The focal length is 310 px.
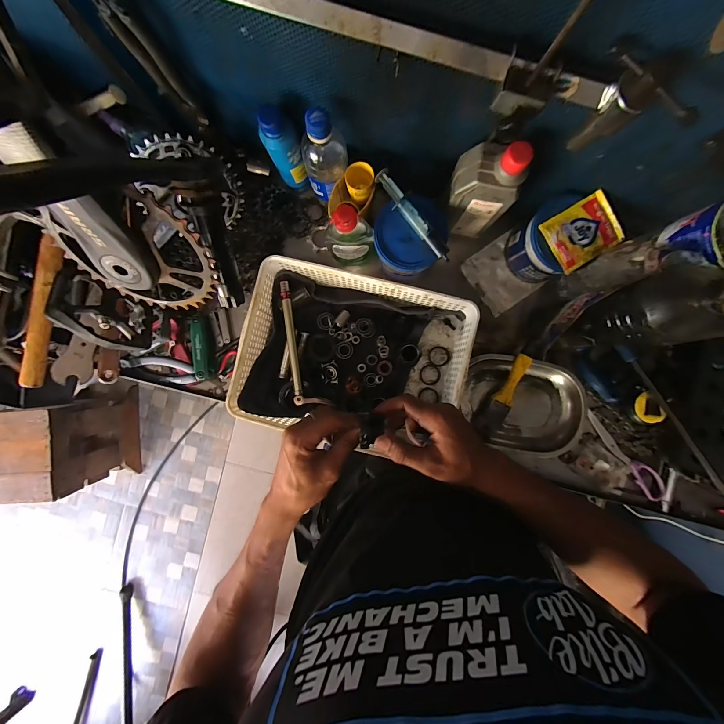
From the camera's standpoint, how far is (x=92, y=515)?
1.35 m

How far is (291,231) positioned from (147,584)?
1734 millimetres

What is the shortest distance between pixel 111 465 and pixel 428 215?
150.1 centimetres

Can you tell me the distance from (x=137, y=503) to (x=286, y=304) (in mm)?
1474

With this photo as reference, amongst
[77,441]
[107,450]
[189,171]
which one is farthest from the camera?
[107,450]

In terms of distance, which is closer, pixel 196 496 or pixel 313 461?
pixel 313 461

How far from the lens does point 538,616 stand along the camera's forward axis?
0.19 meters

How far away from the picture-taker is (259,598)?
0.33 meters

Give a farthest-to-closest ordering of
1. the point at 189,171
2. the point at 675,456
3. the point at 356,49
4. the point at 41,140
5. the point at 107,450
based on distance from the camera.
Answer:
the point at 107,450
the point at 675,456
the point at 356,49
the point at 189,171
the point at 41,140

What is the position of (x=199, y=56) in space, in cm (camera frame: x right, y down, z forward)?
(-19.3, -36.4, 36.3)

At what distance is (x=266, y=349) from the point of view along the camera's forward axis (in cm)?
50.5

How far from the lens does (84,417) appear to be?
3.668 feet

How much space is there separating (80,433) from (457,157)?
4.737 feet

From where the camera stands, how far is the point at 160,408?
139.7 centimetres

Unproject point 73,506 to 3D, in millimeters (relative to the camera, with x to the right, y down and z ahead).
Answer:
(-1286, 643, 1361)

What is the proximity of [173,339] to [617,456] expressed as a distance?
0.77 metres

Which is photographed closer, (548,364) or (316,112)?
(316,112)

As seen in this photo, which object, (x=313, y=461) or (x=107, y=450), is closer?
(x=313, y=461)

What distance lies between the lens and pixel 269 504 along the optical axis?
13.30 inches

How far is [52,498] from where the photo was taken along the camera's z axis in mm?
990

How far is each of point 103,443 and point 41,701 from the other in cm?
153.0

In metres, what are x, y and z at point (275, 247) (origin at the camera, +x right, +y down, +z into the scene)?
(-0.146, -0.195, 0.517)

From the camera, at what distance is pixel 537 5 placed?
0.25m
